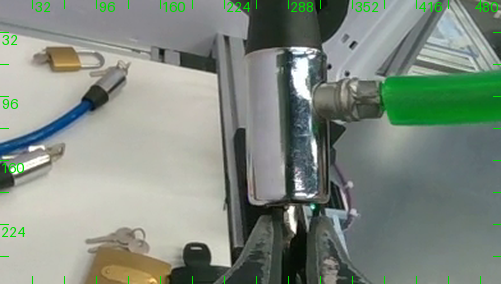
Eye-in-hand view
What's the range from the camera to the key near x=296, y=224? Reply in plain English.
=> Roughly 12.9 centimetres.
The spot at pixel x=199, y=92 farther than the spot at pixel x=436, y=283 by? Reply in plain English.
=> The spot at pixel x=199, y=92 is 12.2 centimetres farther back.
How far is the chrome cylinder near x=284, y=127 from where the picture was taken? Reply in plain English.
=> I'd estimate 13.4 centimetres.
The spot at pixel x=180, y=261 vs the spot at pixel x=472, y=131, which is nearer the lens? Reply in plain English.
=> It looks like the spot at pixel x=180, y=261 is nearer.
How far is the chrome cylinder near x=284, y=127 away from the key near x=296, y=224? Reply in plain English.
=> 2.4 centimetres
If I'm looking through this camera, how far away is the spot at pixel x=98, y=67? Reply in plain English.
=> That's 70.2 centimetres.
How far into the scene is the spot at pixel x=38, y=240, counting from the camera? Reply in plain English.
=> Roughly 50.9 centimetres from the viewpoint.
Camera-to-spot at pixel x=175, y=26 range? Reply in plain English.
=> About 81.2 centimetres.
